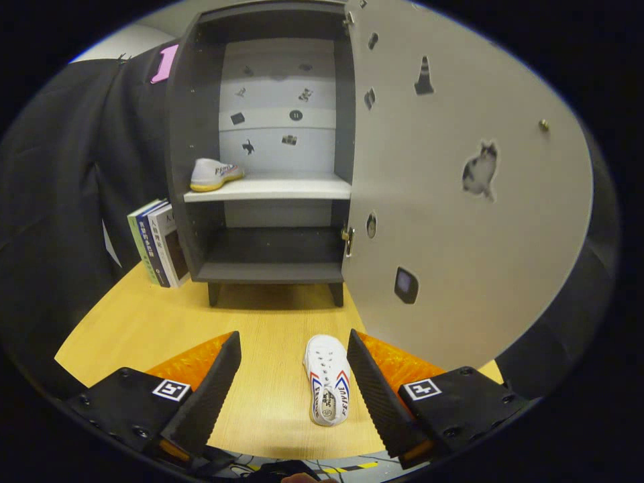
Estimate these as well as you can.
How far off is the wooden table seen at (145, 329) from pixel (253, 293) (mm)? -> Close to 317 mm.
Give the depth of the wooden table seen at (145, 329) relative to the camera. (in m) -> Close to 0.363 m.
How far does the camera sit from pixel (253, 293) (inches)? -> 22.0 in or so.
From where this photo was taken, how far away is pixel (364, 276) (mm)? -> The depth is 364 mm.
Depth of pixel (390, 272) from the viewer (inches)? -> That's 11.3 in.
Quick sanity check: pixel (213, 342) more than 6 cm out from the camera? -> Yes.
